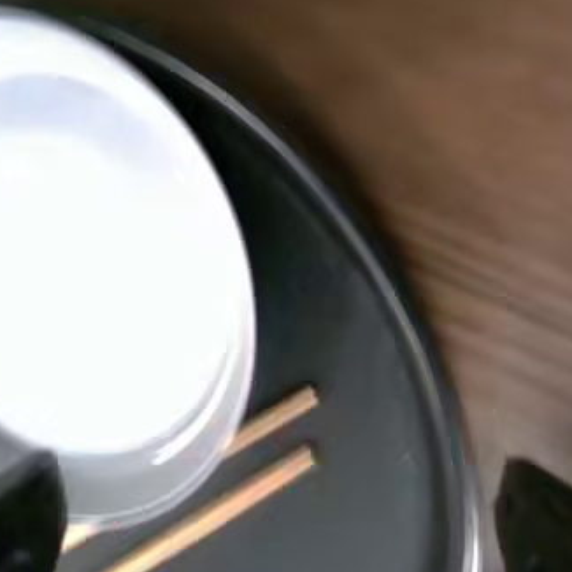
Tool tip moves 4 cm along its heading. Still short of the shallow black tray seen at 365,529 afterwards? Answer: yes
How far is the shallow black tray seen at 365,529 displaced sideways from the gripper fingers? Roughly is fine. Answer: right 3 cm
In the camera on the hand, the shallow black tray seen at 365,529 is how much up or down from the gripper center line? Roughly is fine. Answer: down 10 cm
